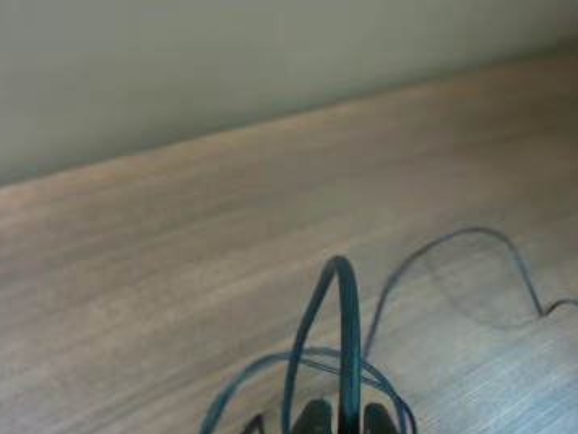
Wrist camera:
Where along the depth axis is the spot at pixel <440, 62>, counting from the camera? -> 68 centimetres
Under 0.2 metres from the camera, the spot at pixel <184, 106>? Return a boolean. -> false
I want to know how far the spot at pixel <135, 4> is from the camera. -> 42 centimetres
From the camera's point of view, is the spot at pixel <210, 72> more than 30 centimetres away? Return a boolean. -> true
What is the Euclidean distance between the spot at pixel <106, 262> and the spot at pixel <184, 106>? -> 17 centimetres
